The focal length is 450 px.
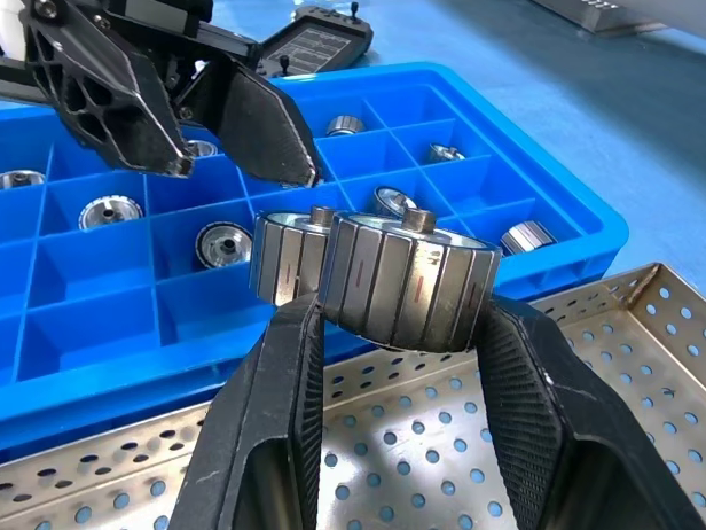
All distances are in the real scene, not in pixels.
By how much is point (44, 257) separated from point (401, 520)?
0.210 metres

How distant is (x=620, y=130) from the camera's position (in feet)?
1.306

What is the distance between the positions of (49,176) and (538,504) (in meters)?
0.290

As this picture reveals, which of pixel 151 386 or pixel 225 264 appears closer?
pixel 151 386

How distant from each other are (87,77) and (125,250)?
152 mm

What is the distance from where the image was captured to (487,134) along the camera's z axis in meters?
0.301

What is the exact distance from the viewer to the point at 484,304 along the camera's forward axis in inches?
3.50

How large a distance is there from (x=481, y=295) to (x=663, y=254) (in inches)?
10.41

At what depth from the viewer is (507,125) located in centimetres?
29.4

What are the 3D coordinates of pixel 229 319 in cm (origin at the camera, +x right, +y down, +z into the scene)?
(-6.2, 2.8, 22.7)

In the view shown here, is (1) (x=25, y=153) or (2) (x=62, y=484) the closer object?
(2) (x=62, y=484)

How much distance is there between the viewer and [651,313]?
0.248 metres

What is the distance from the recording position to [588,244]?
0.221 m

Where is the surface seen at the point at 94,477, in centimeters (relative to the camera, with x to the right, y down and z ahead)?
(-10.3, 8.5, 17.6)

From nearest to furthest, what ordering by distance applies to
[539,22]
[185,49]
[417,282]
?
1. [417,282]
2. [185,49]
3. [539,22]

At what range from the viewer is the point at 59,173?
0.873ft

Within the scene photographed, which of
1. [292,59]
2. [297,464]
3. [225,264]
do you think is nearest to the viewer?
[297,464]

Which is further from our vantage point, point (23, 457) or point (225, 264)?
point (225, 264)

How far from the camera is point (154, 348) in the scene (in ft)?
0.712

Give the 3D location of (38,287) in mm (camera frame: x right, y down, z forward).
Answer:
(-149, 11, 208)

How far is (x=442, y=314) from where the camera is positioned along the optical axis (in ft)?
0.277

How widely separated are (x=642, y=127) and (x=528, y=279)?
28.6cm

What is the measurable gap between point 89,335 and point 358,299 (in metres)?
0.178
